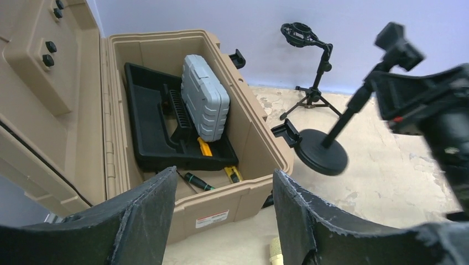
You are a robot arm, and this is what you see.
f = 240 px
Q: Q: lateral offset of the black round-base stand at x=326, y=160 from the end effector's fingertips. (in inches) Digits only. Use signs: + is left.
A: -7
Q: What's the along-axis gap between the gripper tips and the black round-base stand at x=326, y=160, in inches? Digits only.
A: 6
